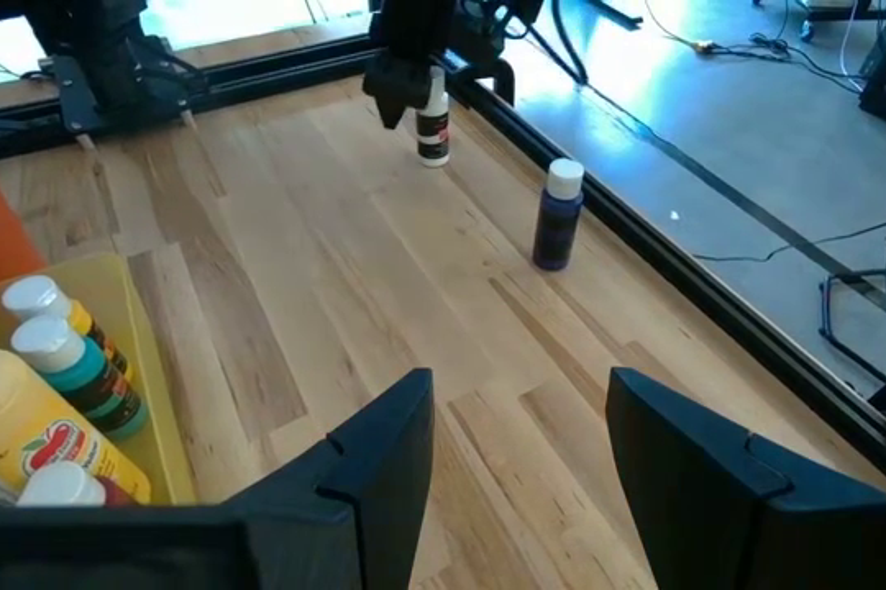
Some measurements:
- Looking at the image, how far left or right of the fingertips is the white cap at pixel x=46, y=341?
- Left 24.7 cm
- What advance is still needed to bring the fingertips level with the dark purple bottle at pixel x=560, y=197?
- ~32.5 cm
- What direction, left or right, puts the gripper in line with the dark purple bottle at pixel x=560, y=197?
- Right
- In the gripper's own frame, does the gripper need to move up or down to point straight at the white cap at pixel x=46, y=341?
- Down
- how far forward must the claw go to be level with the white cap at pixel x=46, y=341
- ~16.3 cm
